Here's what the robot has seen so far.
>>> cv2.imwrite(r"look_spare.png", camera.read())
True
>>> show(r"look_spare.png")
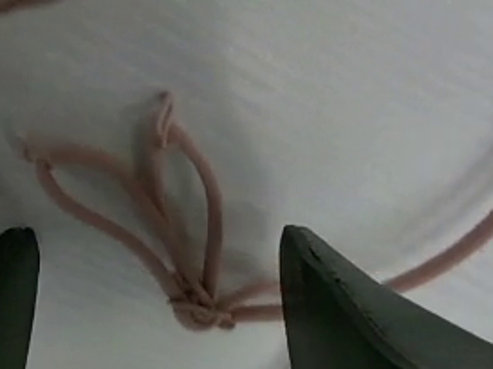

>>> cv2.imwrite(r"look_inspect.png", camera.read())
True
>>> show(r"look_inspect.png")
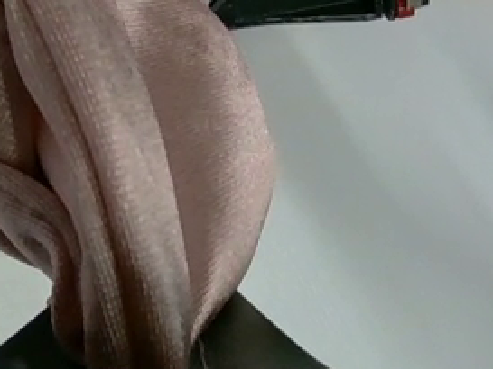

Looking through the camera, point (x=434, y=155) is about 22 in away.
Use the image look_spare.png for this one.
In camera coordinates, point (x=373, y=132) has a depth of 6 in.
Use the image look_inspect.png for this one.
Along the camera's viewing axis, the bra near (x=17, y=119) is 4 in out.
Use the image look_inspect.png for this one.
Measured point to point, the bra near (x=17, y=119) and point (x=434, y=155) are 19 in apart.
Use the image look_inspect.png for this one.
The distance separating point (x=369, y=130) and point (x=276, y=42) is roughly 4 in.
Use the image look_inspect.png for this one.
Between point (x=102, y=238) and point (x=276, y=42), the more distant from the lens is point (x=276, y=42).
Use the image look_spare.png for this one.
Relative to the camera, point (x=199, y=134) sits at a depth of 6 in.
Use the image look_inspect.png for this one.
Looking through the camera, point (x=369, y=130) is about 21 in away.
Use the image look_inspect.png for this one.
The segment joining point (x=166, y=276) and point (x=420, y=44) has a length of 21 in.
